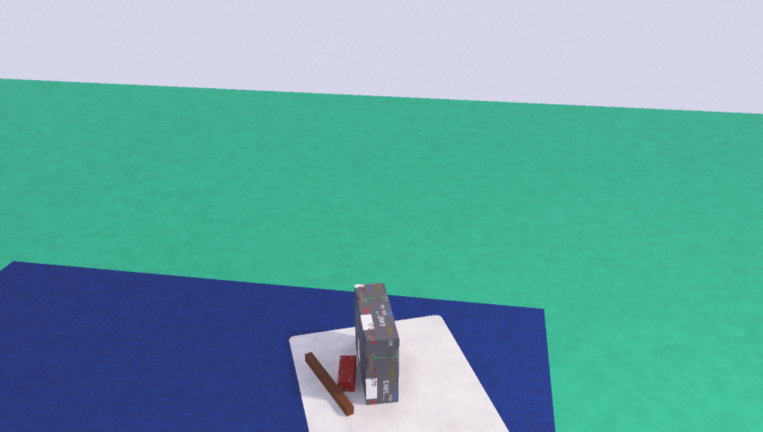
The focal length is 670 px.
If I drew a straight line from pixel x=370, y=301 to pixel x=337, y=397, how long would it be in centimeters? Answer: Around 15.6 cm
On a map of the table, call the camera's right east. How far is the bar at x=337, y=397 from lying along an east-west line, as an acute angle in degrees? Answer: Around 60°
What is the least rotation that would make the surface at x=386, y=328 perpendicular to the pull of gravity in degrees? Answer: Around 0°
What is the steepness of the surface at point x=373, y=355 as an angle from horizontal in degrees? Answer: Around 90°
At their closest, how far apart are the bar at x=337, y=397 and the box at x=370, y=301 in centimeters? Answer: Around 2.5 cm
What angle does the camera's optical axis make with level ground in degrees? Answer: Around 26°
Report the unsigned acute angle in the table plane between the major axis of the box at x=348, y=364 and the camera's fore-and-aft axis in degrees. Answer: Around 0°
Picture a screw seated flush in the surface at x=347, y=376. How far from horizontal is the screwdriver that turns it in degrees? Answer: Around 89°
